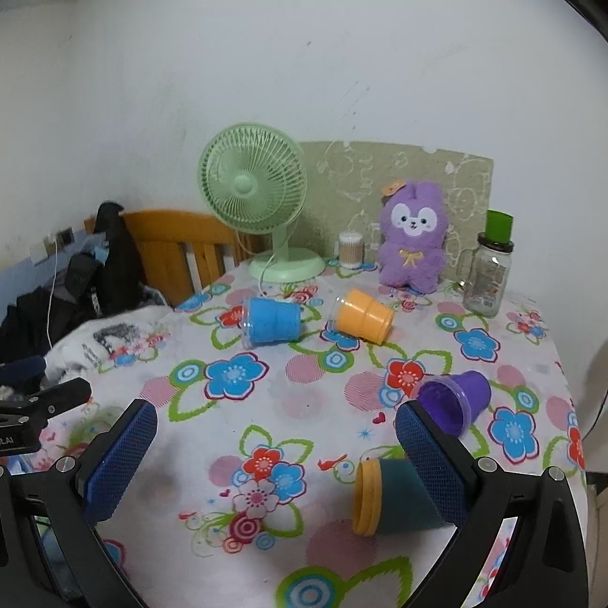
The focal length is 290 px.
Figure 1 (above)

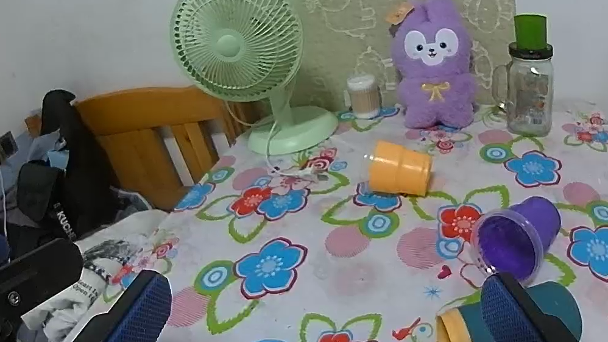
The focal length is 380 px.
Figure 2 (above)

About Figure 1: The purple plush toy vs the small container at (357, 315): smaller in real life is the small container.
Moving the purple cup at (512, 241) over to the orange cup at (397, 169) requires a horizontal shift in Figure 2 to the left.
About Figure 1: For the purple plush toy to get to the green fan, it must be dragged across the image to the left.
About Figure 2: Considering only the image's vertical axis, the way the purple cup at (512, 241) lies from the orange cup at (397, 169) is down.
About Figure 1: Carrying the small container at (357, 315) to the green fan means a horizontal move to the left in the frame.
